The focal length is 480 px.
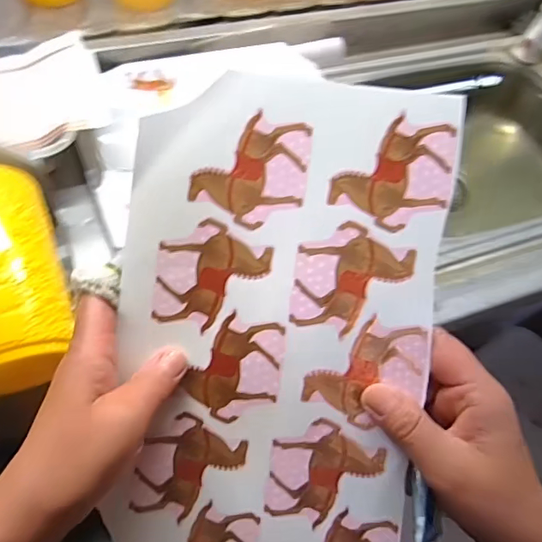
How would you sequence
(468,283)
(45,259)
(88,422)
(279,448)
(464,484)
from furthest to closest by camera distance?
1. (468,283)
2. (45,259)
3. (279,448)
4. (464,484)
5. (88,422)

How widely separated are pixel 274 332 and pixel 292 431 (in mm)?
59

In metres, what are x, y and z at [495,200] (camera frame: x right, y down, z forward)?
(0.365, -0.114, 0.838)

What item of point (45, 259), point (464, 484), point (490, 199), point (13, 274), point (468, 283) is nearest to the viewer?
point (464, 484)

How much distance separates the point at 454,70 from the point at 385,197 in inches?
25.39

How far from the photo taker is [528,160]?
0.803 metres

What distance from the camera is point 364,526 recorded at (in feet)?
0.914

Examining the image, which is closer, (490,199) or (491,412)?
(491,412)

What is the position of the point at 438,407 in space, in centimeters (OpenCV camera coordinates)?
(9.4, 7.9, 28.0)

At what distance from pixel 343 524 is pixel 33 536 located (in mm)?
170

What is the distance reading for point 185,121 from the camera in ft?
0.874

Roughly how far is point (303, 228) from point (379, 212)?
0.044 meters

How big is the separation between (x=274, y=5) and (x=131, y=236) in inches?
24.86

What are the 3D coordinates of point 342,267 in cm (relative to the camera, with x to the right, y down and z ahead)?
(3.9, -0.1, 27.7)

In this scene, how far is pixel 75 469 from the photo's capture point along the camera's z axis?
0.206 m

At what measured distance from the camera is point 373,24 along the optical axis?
29.74 inches

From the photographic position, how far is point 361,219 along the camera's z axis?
0.278 meters

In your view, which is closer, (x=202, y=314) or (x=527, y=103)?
(x=202, y=314)

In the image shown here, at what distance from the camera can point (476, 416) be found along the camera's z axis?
0.854 ft

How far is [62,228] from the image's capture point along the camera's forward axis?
1.603 feet

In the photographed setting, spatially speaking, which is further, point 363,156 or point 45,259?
point 45,259

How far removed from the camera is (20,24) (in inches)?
25.52

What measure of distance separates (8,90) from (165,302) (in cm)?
44.5
